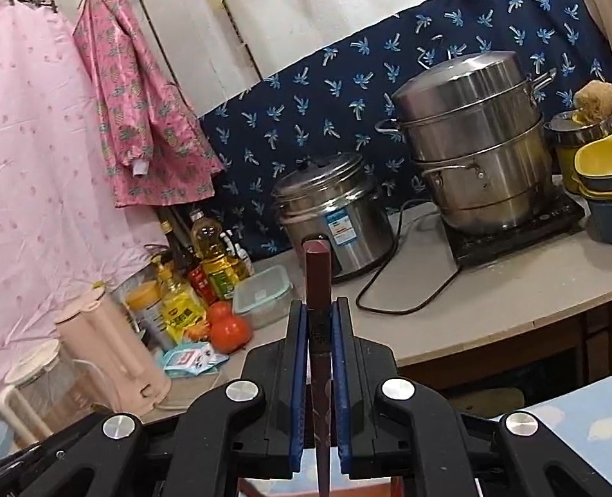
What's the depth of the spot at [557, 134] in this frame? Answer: 0.735 meters
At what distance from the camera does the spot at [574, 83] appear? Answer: 0.761 meters
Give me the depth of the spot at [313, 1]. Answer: 1.024 meters
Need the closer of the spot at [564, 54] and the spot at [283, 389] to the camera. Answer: the spot at [283, 389]
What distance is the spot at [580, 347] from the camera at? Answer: 0.672 meters
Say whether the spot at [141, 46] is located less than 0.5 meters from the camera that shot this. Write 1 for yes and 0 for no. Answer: 0
